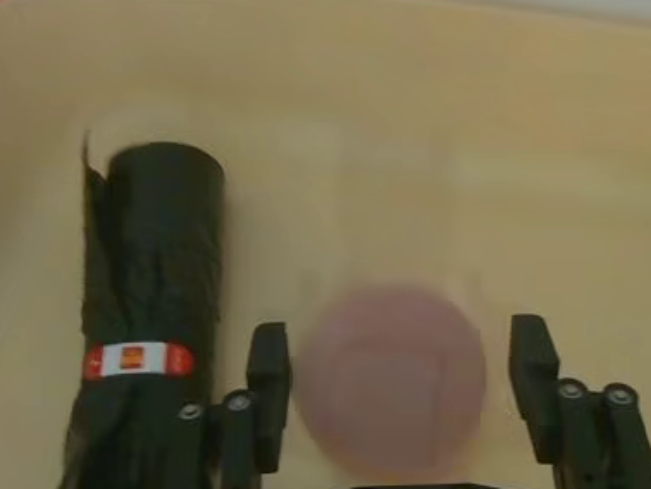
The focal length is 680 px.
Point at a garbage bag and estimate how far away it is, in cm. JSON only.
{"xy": [154, 210], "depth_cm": 24.8}
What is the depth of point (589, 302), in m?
0.26
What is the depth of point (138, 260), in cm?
23.8
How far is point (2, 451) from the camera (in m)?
0.24
